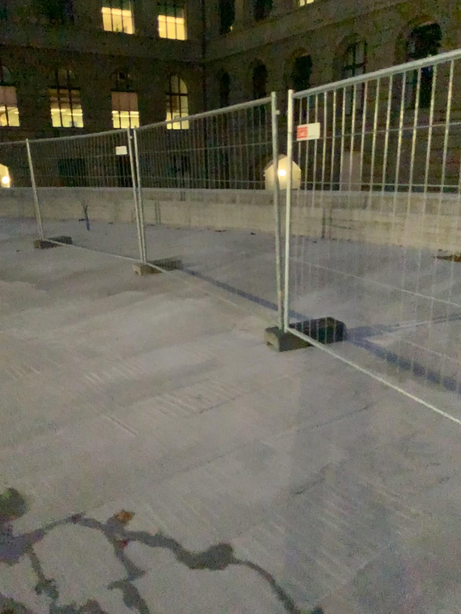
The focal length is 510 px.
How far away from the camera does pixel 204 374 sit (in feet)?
12.2

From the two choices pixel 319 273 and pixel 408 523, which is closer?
pixel 408 523

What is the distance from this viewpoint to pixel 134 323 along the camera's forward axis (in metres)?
4.81

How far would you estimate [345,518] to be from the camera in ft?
7.09

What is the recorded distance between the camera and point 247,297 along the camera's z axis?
477cm

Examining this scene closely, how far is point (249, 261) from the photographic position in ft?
15.1

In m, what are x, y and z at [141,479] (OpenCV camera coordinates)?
(-0.43, 0.88, 2.48)

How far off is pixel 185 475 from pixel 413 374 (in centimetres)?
190

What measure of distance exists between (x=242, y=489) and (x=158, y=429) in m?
0.76

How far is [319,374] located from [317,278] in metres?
0.70

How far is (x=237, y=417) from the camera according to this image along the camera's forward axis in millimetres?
3090

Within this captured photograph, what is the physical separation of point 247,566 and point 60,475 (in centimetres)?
111

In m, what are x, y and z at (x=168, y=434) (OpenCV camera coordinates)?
(-0.35, 0.77, 2.91)

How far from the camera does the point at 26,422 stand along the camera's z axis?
3080 millimetres

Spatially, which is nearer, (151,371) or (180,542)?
(180,542)

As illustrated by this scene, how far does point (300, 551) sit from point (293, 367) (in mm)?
1887

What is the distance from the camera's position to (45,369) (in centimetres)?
387

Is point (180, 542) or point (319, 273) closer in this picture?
point (180, 542)

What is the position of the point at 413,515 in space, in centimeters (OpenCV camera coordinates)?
(78, 92, 216)

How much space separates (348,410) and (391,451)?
49cm

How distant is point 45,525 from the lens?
7.15 feet
